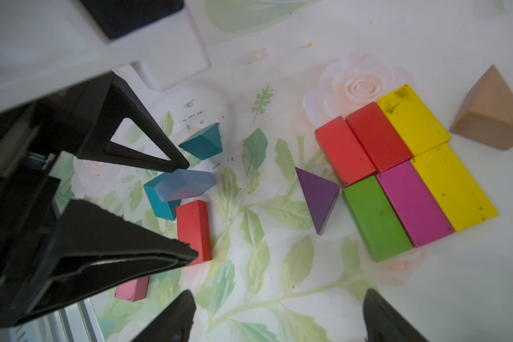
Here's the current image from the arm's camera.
How far from the yellow block at x=465, y=204 is the slab at x=421, y=217?
Options: 1.6 cm | 5.7 cm | 3.0 cm
3.0 cm
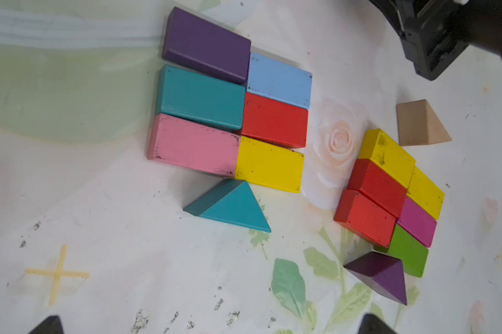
How far from the yellow brick at x=269, y=165 is the pink brick at x=186, y=145?
Options: 12.8 cm | 6.7 cm
6.7 cm
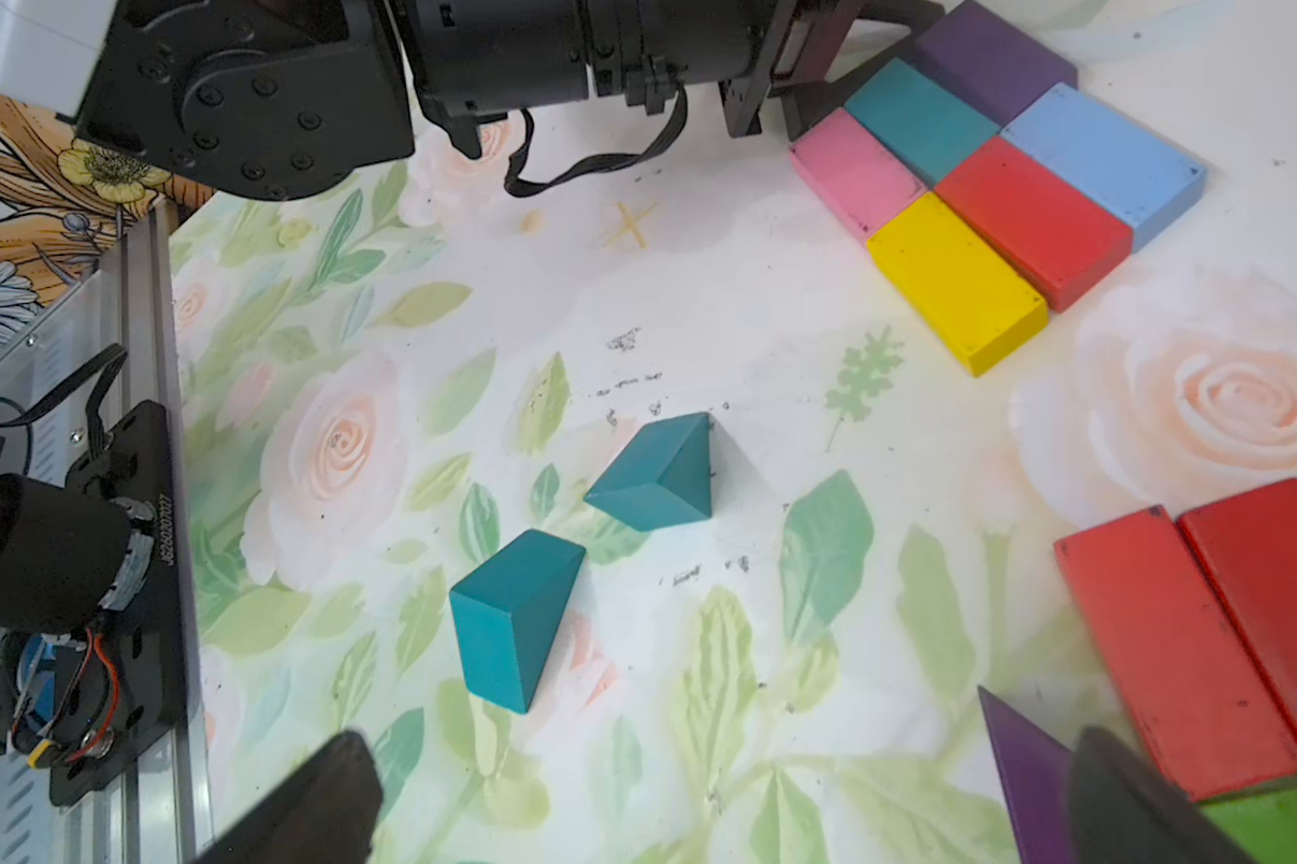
How far from the long yellow slab at x=968, y=294 is the purple triangle at x=1033, y=764?
Options: 13.0 cm | 18.2 cm
13.0 cm
